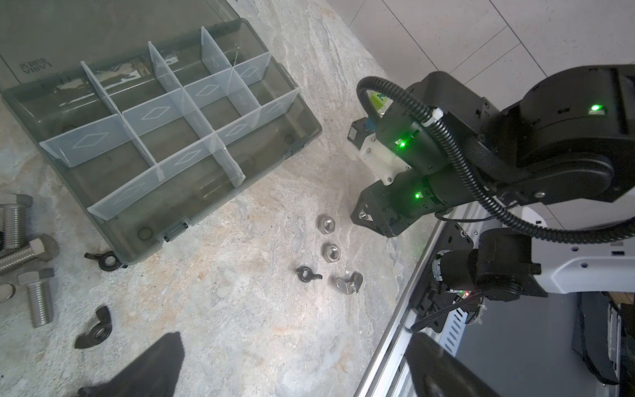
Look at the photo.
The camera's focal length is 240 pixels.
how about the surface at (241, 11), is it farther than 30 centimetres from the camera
Yes.

